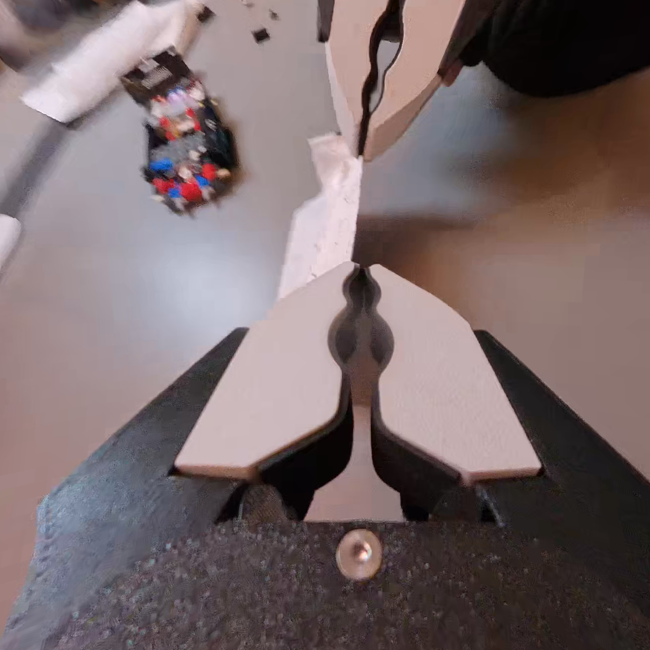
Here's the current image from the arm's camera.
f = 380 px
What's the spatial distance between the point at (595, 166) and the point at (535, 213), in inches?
Approximately 2.1 in
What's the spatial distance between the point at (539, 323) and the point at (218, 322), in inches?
Approximately 7.9 in
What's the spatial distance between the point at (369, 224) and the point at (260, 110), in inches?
Approximately 7.1 in
